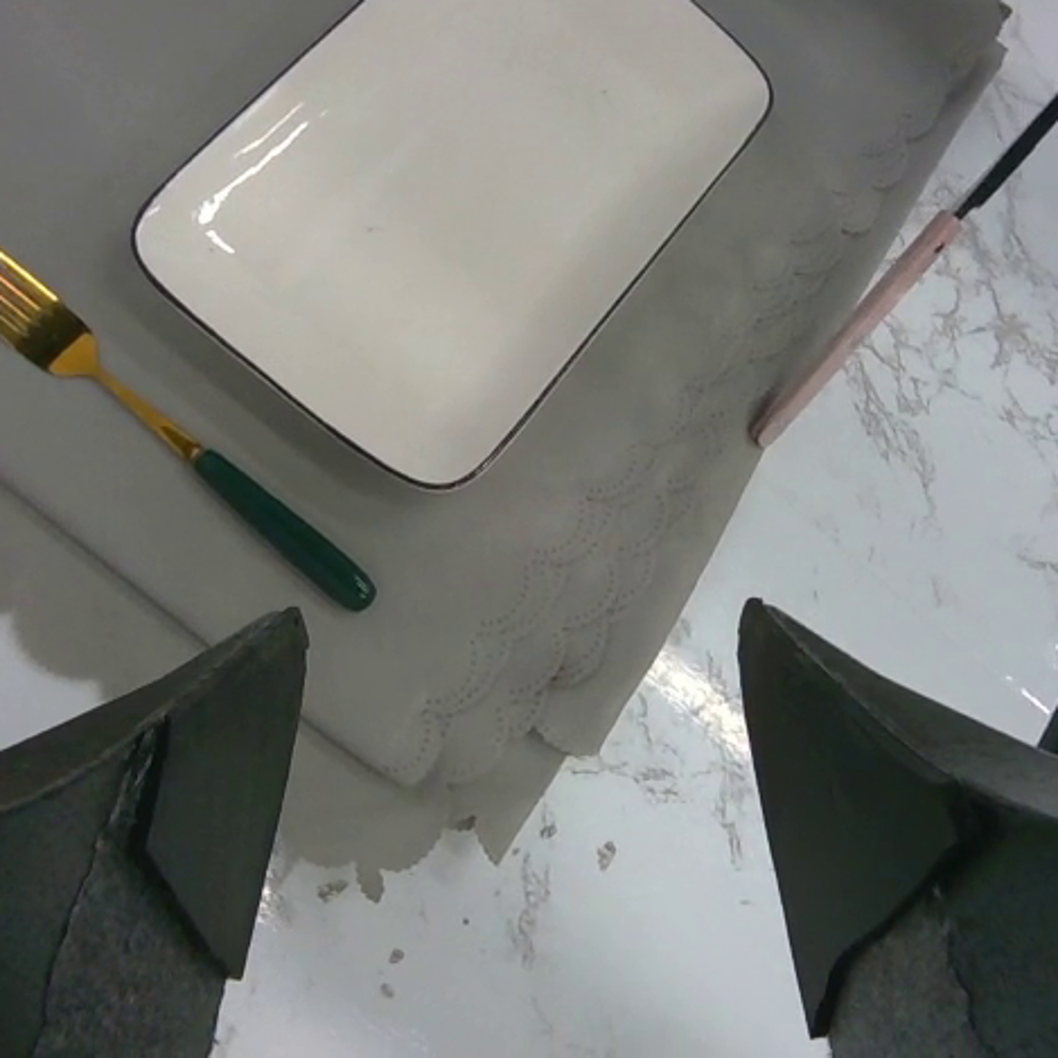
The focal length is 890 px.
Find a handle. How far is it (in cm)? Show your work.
Location: (278, 526)
Endpoints: (199, 453), (369, 605)
Span in pixels = sqrt((369 - 199)^2 + (605 - 453)^2) = 228 px
Real span ≈ 8.3 cm
Distance = focal length * real span / span in pixels = 890 * 8.3 / 228 = 32.4 cm
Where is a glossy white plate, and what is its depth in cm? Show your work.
Location: (413, 228)
Endpoints: (308, 52), (618, 300)
Span in pixels = sqrt((618 - 308)^2 + (300 - 52)^2) = 397 px
Real span ≈ 15.6 cm
Distance = focal length * real span / span in pixels = 890 * 15.6 / 397 = 35.0 cm
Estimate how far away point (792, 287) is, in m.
0.398
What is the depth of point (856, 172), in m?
0.419
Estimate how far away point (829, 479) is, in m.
0.396
